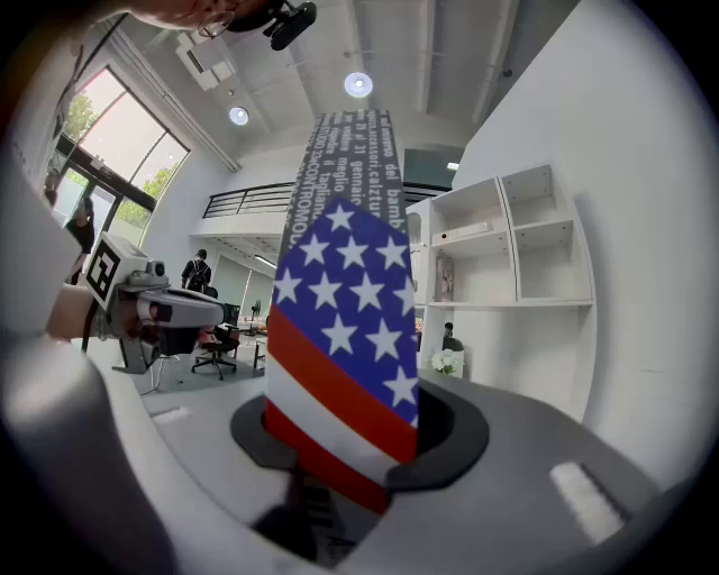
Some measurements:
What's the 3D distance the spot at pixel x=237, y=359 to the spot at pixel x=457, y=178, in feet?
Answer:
approx. 16.9 feet
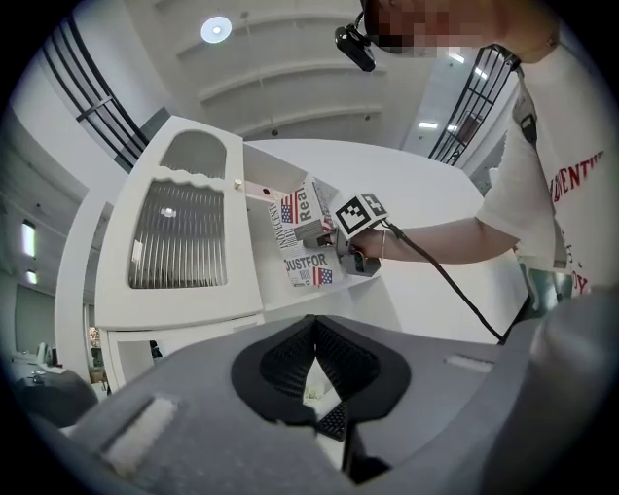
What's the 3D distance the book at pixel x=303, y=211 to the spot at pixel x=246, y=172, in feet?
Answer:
approx. 1.6 feet
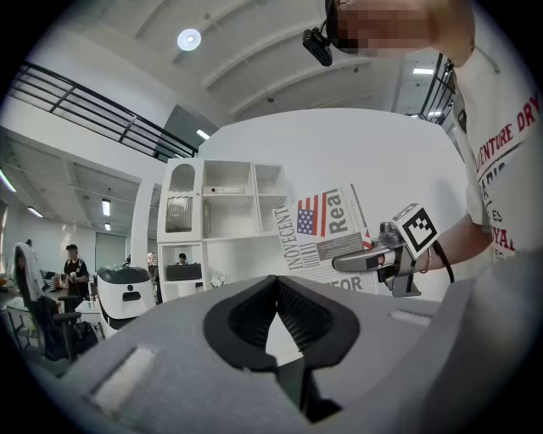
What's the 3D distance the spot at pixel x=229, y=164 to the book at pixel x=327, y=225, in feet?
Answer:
approx. 3.4 feet
